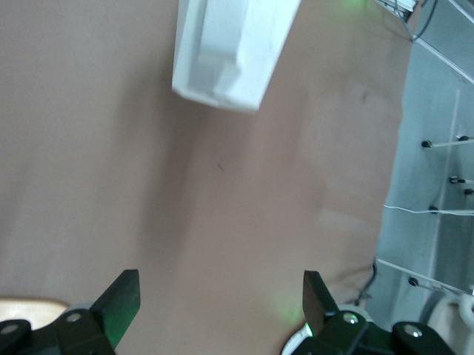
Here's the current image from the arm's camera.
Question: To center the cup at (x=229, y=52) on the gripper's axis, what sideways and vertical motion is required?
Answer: Right by 5 mm / up by 135 mm.

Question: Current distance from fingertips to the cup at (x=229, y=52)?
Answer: 135 mm.

